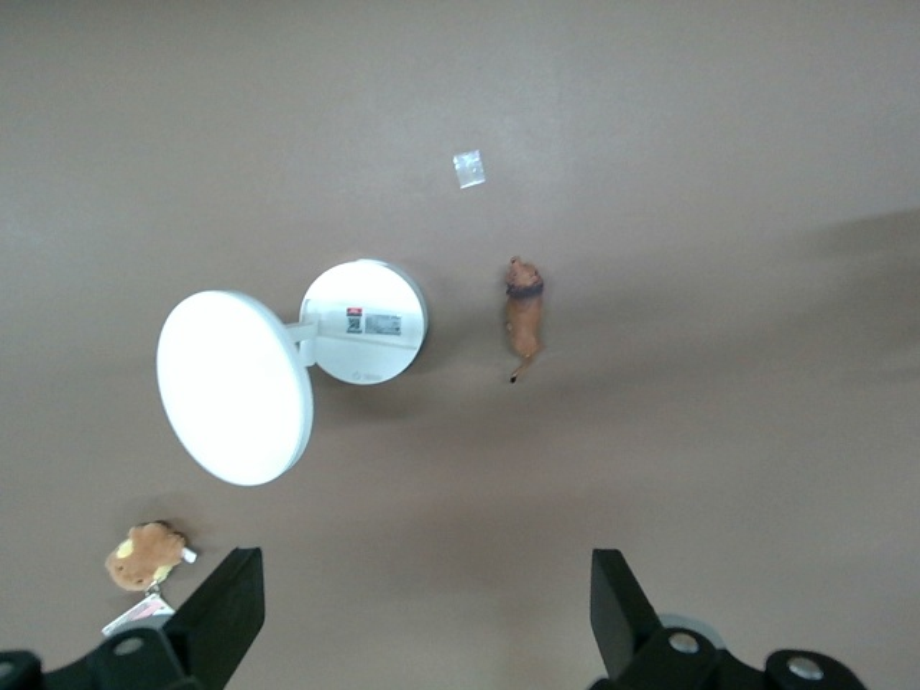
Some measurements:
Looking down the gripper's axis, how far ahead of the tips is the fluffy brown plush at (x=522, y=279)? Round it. Approx. 32 centimetres.
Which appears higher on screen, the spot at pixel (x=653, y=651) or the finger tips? The finger tips.
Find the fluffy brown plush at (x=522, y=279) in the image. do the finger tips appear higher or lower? Lower.
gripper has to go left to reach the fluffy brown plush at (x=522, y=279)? No.
